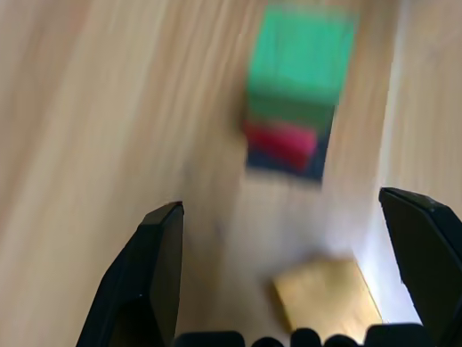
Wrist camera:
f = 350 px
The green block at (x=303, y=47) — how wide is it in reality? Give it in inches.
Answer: Close to 1.7 in.
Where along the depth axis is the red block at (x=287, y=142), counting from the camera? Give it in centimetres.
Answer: I'd say 20.1 cm.
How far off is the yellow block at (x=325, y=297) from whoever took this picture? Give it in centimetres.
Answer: Somewhere near 17.2 cm.
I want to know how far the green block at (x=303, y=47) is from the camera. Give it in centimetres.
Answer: It's 16.4 cm away.
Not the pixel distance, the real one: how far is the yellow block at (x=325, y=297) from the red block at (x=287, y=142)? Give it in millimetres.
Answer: About 86 mm.
